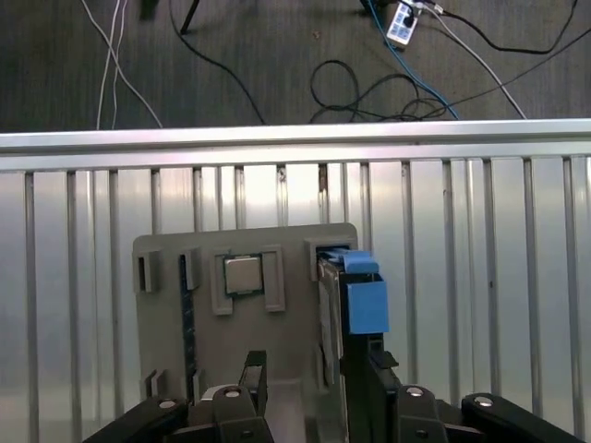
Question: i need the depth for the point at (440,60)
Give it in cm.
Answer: approx. 120.5 cm

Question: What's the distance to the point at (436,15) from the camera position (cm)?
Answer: approx. 120.4 cm

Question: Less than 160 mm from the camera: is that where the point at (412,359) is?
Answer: no

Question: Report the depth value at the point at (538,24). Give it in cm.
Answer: approx. 122.1 cm

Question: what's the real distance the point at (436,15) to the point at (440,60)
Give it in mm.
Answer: approx. 152 mm

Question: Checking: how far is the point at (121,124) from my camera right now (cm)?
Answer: approx. 118.9 cm

